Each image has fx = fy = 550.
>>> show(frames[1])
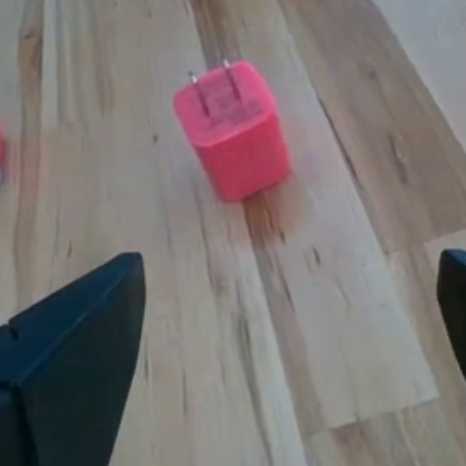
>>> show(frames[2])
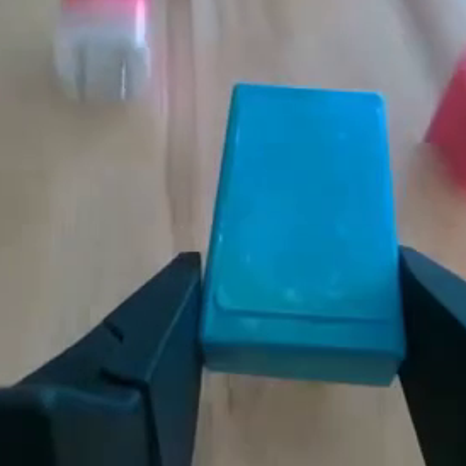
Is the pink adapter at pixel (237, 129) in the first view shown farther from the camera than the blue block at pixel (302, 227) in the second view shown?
yep
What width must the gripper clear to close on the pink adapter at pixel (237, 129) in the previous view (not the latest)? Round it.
3 centimetres
